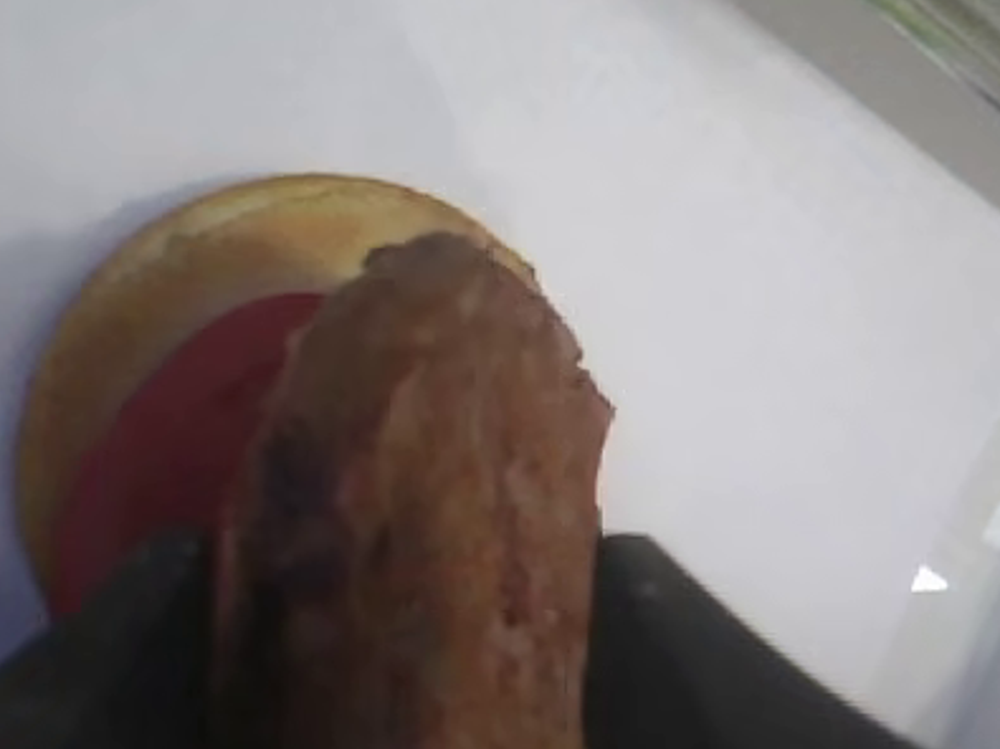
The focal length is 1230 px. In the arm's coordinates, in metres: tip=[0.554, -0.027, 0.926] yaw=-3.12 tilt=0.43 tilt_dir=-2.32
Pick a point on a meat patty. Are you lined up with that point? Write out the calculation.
Meat patty: at (406, 699)
Where the gripper would land: (407, 625)
Gap right in the picture ~ -0.006 m
Gap up in the picture ~ -0.001 m
Picture right, in the arm's axes = (cos(yaw), sin(yaw)) = (cos(-3.12), sin(-3.12)) = (-1.000, -0.022)
Picture up, in the arm's axes = (-sin(yaw), cos(yaw)) = (0.022, -1.000)
Move = gap right * picture right + gap up * picture up = -0.006 * (-1.000, -0.022) + (-0.001) * (0.022, -1.000) = (0.006, 0.001) m
Goal = tip + move = (0.554, -0.027) + (0.006, 0.001) = (0.560, -0.026) m
Length of the move = sqrt(0.006**2 + 0.001**2) = 0.006 m
Lined up (within 0.02 m)? 0.006 < 0.02, so yes
